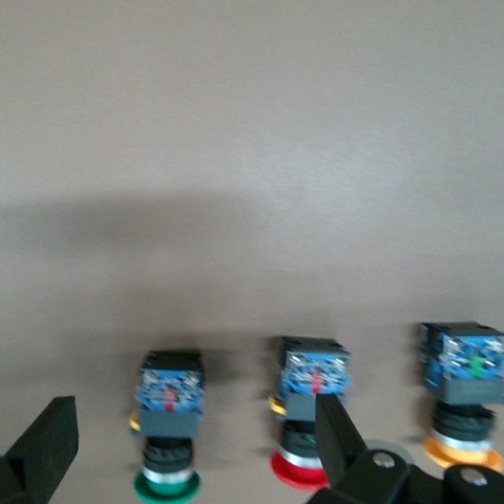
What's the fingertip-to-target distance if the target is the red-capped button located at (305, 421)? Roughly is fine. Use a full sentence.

From the fingertips, the distance to the red-capped button located at (305, 421) comes to 0.09 m.

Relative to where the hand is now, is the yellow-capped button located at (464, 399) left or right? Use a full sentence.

The side of the gripper that the yellow-capped button located at (464, 399) is on is the right.

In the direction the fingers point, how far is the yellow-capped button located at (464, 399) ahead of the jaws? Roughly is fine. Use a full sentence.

The along-axis distance from the fingertips to the yellow-capped button located at (464, 399) works out to 0.05 m.

